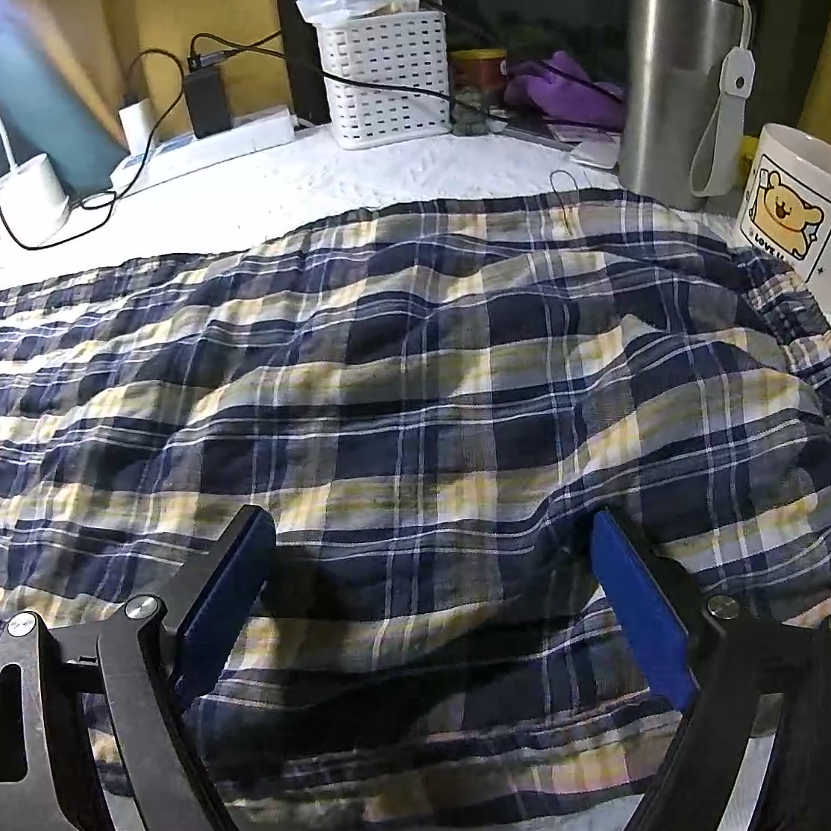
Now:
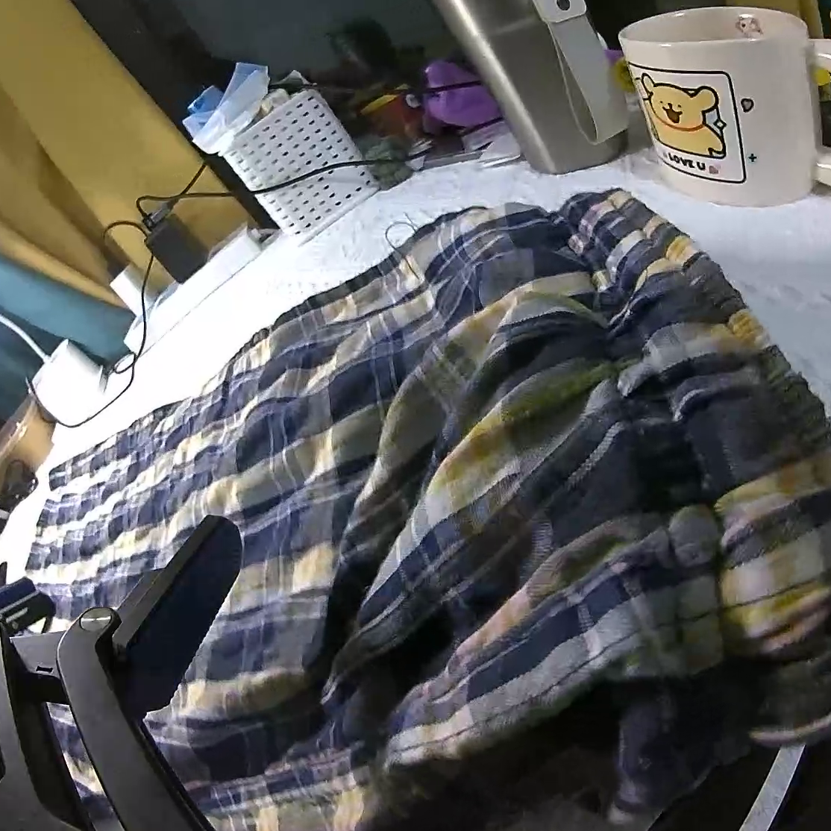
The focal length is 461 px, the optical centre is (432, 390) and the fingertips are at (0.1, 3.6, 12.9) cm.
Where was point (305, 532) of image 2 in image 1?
[458, 453]
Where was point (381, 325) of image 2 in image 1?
[547, 266]
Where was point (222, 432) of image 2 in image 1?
[301, 306]
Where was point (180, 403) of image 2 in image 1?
[212, 257]
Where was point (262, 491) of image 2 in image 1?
[380, 391]
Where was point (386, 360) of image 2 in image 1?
[559, 303]
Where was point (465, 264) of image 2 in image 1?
[648, 259]
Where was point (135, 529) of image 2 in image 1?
[126, 385]
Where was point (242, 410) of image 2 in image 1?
[338, 291]
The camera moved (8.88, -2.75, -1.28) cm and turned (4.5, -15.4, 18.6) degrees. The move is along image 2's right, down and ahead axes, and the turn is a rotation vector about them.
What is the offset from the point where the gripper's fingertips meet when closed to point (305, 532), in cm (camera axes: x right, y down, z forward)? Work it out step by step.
Same point in image 1: (458, 453)
Lens distortion: small
Without the rotation = (458, 453) rotated by (-4.5, 15.4, -18.6) degrees = (613, 461)
Disparity in x = 613 - 305 = 308 px
Pixels from centre = 613 - 432 = 181 px
Depth = (focal length × move right - pixels from centre × move ahead) / disparity = (461 × 8.88 - 181 × (-1.28)) / 308 = (4093.68 - (-231.68)) / 308 = 4325.36 / 308 = 14.0 cm
Right of the camera ≈ -4.1 cm
Down from the camera ≈ 4.6 cm
Offset = (right, down, depth) - fingertips = (-4.1, 4.6, 14.0) - (0.1, 3.6, 12.9) = (-4.2, 1.0, 1.1) cm
Between the fingers? maybe
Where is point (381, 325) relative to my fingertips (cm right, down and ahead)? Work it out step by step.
Same point in image 1: (547, 266)
Lens distortion: small
Without the rotation = (547, 266) rotated by (-4.5, 15.4, -18.6) degrees = (639, 240)
Disparity in x = 639 - 381 = 258 px
Pixels from centre = 639 - 432 = 207 px
Depth = (focal length × move right - pixels from centre × move ahead) / disparity = (461 × 8.88 - 207 × (-1.28)) / 258 = (4093.68 - (-264.96)) / 258 = 4358.64 / 258 = 16.9 cm
Right of the camera = (x - centre x) × depth / focal length = (381 - 432) × 16.9 / 461 = -1.9 cm
Down from the camera = (y - centre y) × depth / focal length = (325 - 390) × 16.9 / 461 = -2.4 cm
Offset = (right, down, depth) - fingertips = (-1.9, -2.4, 16.9) - (0.1, 3.6, 12.9) = (-2.0, -6.0, 4.0) cm
Between the fingers? no
